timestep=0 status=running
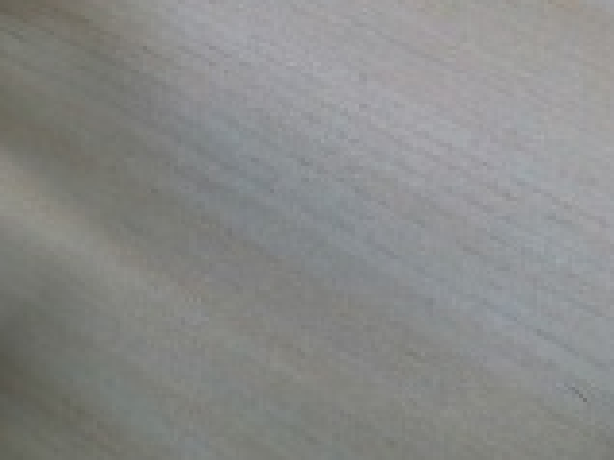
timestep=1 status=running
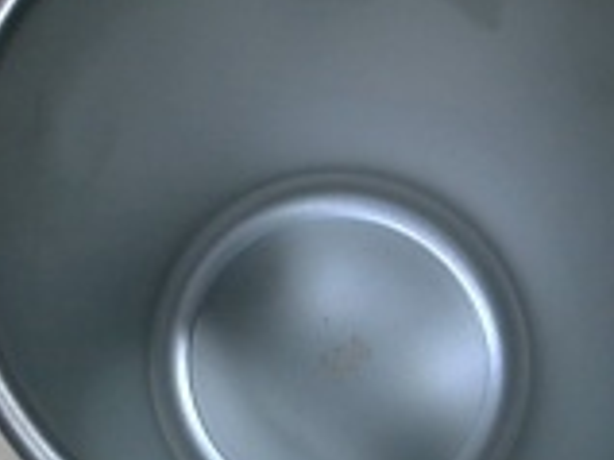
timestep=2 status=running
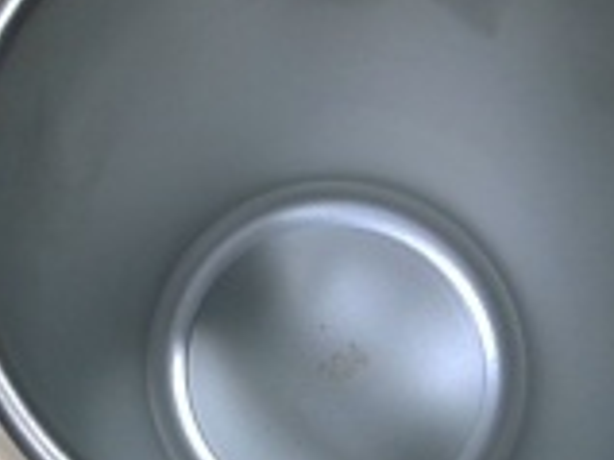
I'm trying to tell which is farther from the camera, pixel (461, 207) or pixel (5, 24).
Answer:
Pixel (461, 207)
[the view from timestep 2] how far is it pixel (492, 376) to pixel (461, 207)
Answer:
2.4 cm
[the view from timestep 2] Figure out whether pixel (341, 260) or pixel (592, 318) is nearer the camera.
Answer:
Pixel (592, 318)
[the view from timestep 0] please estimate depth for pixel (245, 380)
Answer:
9.8 cm
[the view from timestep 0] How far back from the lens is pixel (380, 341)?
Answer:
10.0 cm
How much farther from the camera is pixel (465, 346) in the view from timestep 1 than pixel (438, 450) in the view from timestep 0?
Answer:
2.4 cm
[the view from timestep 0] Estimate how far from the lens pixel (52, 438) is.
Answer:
9.4 cm
